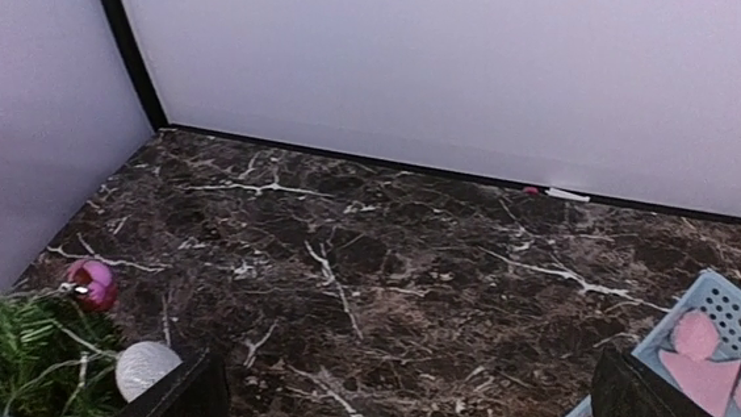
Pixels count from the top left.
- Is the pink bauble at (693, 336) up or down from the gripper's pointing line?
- You'd move down.
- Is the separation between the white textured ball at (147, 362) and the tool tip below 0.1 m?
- No.
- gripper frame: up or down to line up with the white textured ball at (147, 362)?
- Shift down.
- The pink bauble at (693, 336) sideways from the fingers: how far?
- Roughly 0.298 m right.
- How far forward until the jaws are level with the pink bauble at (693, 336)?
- Around 0.202 m to go.
